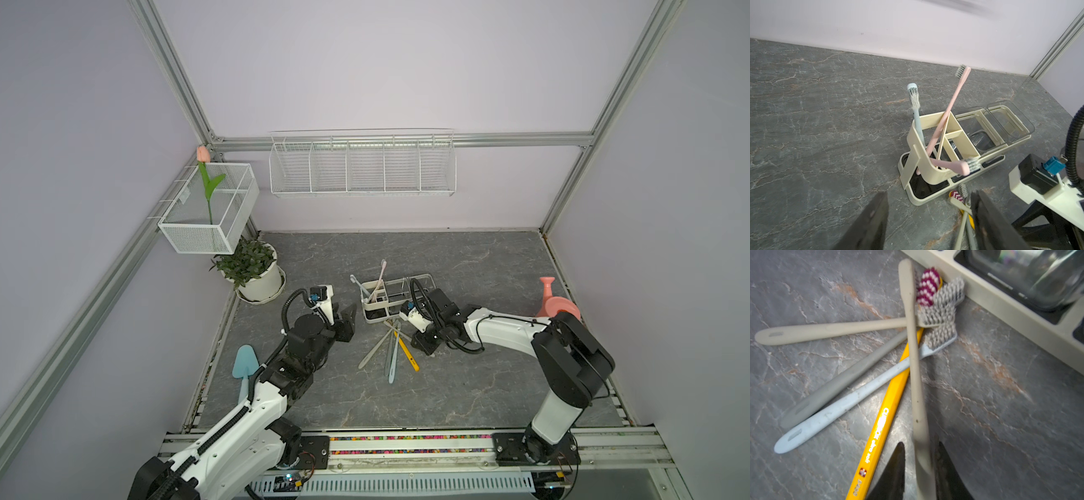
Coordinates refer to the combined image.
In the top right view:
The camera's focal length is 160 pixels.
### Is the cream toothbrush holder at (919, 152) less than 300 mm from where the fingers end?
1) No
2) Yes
2

